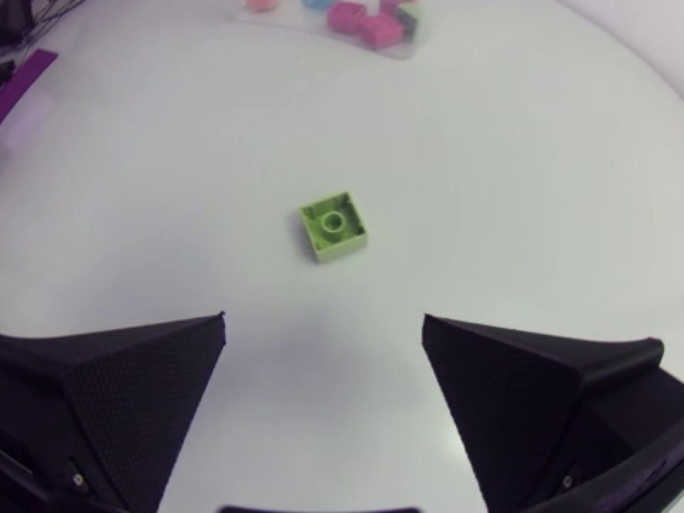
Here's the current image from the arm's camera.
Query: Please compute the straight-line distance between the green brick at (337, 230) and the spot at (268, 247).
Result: 46 millimetres
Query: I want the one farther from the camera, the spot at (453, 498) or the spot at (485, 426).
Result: the spot at (453, 498)
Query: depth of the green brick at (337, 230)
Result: 208 millimetres
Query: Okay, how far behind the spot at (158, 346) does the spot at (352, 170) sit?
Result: 159 millimetres
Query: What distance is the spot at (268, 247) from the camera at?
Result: 206 millimetres
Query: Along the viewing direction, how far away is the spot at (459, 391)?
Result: 82 millimetres
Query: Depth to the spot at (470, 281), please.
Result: 195 millimetres
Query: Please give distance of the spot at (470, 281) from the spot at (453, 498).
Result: 141 millimetres
